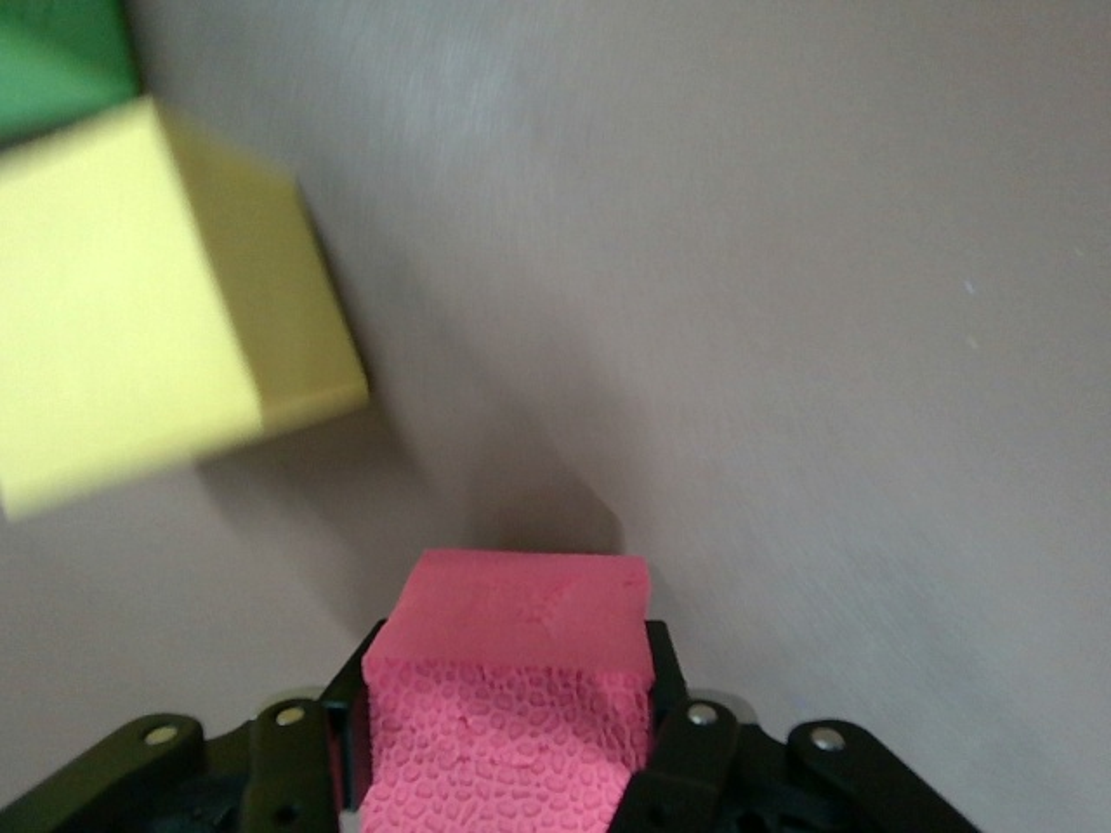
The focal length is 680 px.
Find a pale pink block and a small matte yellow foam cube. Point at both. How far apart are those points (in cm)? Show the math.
Pale pink block: at (507, 669), depth ≈ 12.6 cm
Small matte yellow foam cube: at (170, 321), depth ≈ 13.0 cm
Difference across the image ≈ 9.3 cm
Depth difference = 13.0 − 12.6 = 0.4 cm
Total distance = √(difference across the image² + depth difference²) = √(9.3² + 0.4²) = 9.3 cm
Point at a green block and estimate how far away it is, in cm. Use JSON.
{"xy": [66, 68], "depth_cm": 16.0}
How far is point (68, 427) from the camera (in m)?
0.134
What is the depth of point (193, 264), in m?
0.128
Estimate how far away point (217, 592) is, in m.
0.200
